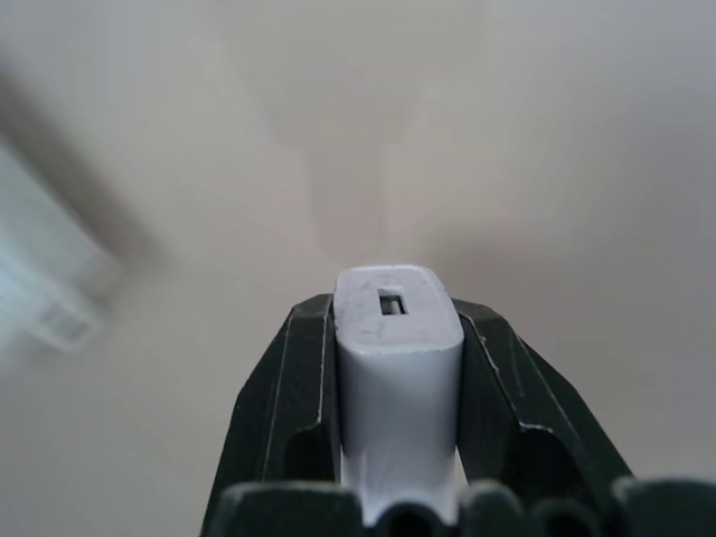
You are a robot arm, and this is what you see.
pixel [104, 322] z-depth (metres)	0.163
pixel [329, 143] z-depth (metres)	0.158
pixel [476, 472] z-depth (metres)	0.069
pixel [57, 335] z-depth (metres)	0.162
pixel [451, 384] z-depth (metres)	0.076
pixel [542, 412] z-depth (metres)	0.062
